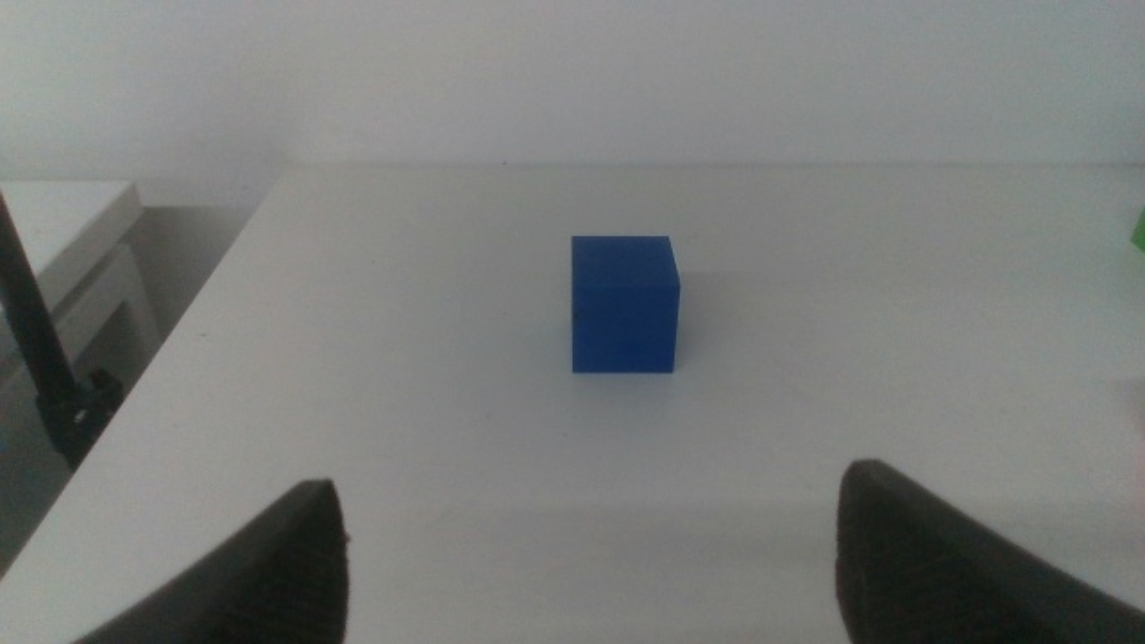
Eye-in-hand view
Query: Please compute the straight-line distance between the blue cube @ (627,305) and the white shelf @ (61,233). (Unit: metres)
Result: About 0.385 metres apart.
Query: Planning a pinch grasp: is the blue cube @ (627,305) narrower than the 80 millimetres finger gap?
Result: yes
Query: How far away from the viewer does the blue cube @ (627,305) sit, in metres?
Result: It's 0.372 metres away.
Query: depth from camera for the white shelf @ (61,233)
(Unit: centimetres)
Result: The camera is 52.1 centimetres from the white shelf @ (61,233).
